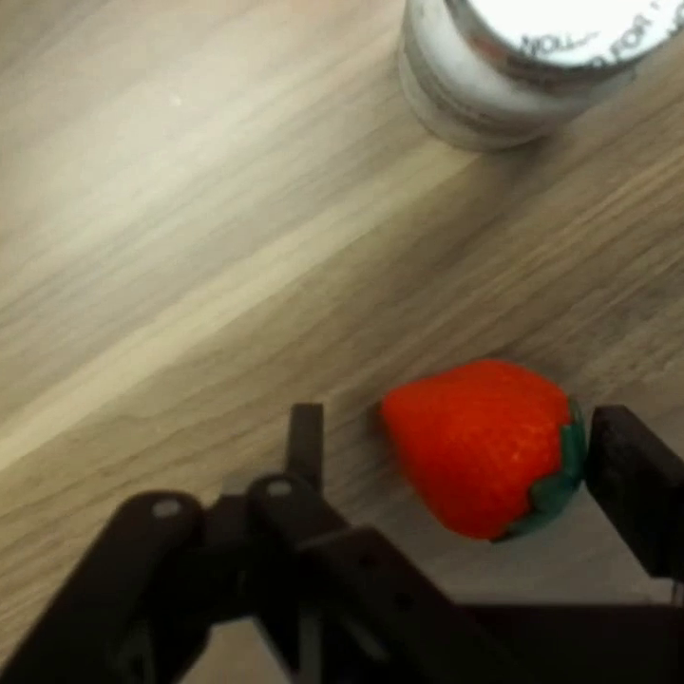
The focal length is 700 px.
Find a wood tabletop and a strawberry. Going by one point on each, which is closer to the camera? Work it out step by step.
Wood tabletop: at (34, 313), depth ≈ 19.5 cm
Strawberry: at (467, 437), depth ≈ 15.3 cm
Compare the depths: 15.3 < 19.5
Closer to the camera: strawberry
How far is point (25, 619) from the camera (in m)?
0.213
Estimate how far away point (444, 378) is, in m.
0.170
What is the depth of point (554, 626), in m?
0.091
